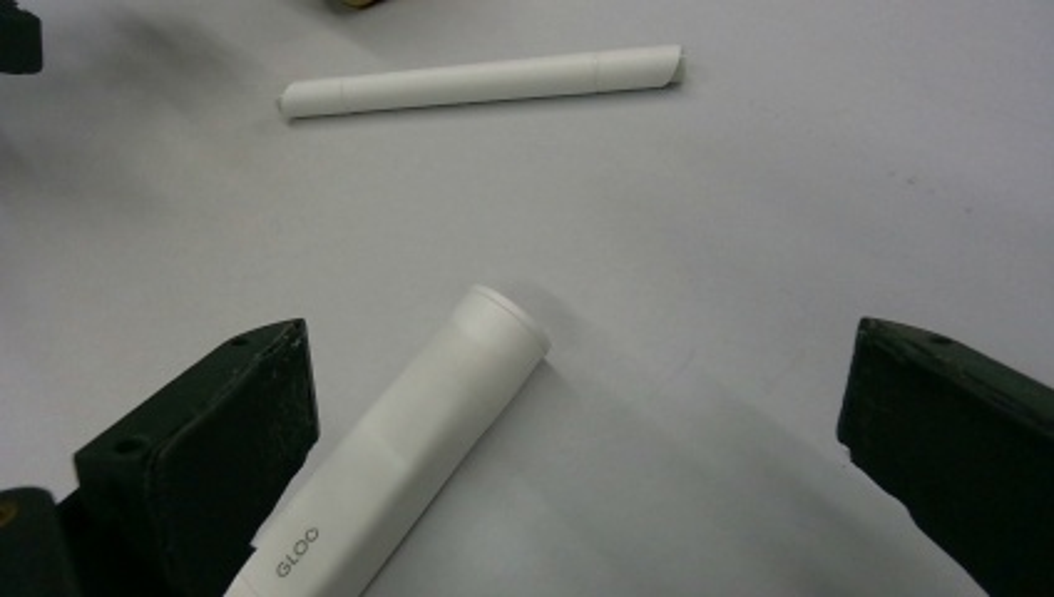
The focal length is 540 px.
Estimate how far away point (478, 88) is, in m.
0.18
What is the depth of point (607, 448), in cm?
12.5
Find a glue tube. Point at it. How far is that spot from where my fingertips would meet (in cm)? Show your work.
Where the fingertips would meet: pixel (568, 329), depth ≈ 11.2 cm
Glue tube: pixel (401, 453), depth ≈ 11.2 cm
Ahead = object depth - fingertip depth = 11.2 - 11.2 = 0.0 cm
Right of the fingertips ≈ -3.5 cm
Down from the fingertips ≈ 2.6 cm
Distance = sqrt(ahead^2 + right^2 + down^2) = sqrt(0.0^2 + (-3.5)^2 + 2.6^2) = 4.4 cm
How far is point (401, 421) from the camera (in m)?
0.12
